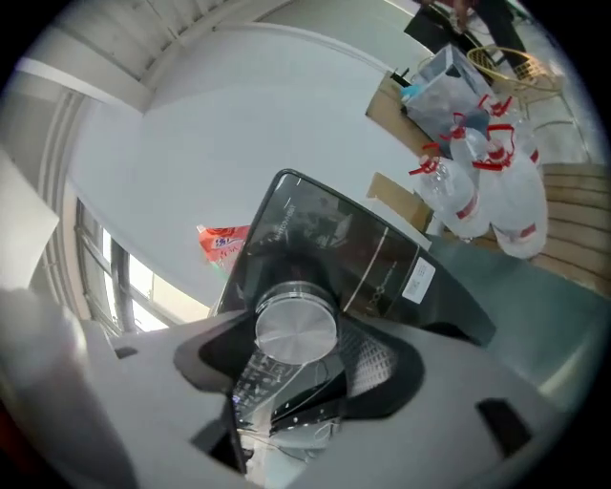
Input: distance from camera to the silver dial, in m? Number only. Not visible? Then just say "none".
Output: 0.086
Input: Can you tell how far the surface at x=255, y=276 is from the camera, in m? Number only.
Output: 0.104
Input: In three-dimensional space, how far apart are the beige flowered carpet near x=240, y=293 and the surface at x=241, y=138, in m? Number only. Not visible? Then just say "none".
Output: none
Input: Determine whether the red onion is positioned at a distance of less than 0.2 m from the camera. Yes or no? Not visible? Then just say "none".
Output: none
